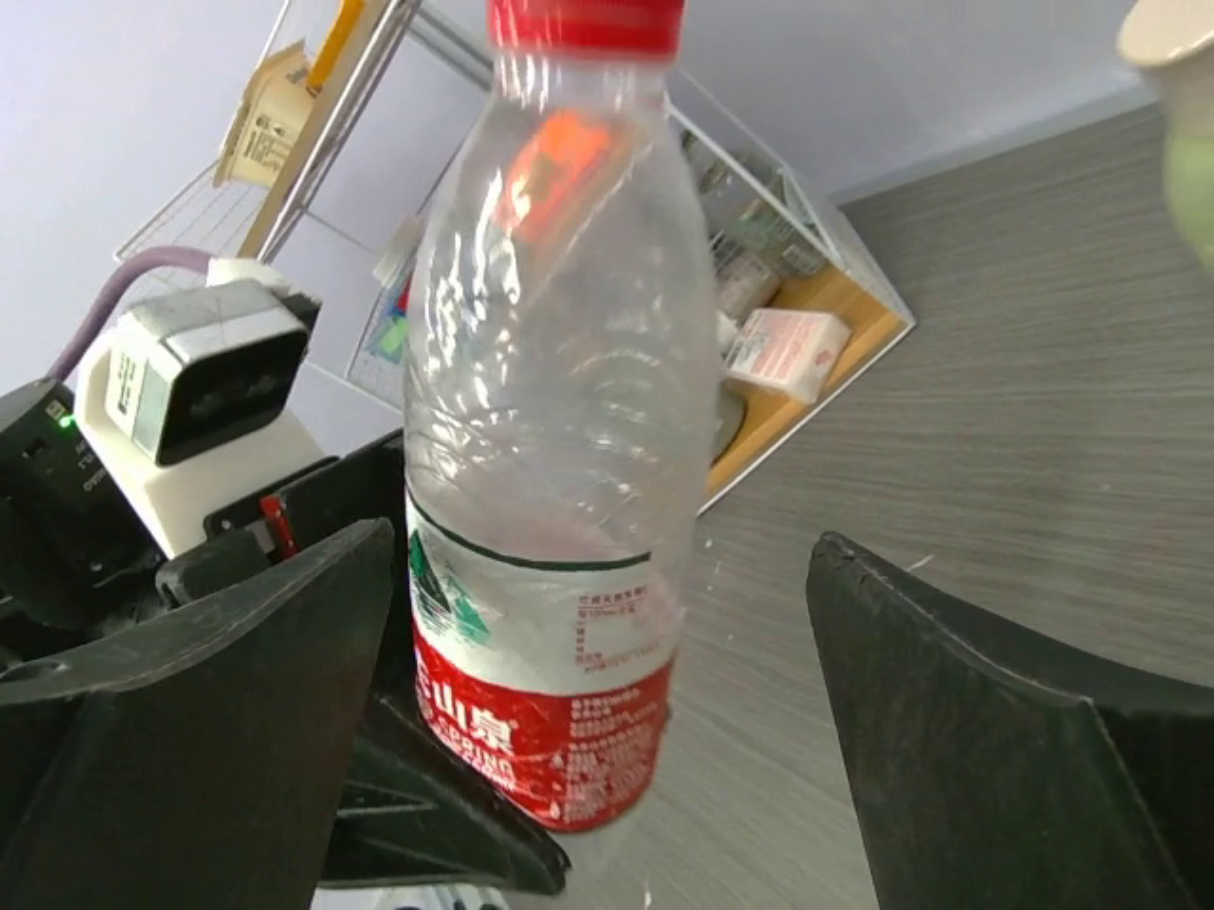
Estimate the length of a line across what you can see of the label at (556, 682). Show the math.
Physical size ≈ 5.9 cm
Edges: (415, 650), (666, 708)
Apparent size = √((666 - 415)² + (708 - 650)²) = 258 px
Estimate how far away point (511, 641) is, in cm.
14.8
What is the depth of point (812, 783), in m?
0.441
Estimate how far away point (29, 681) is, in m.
0.070
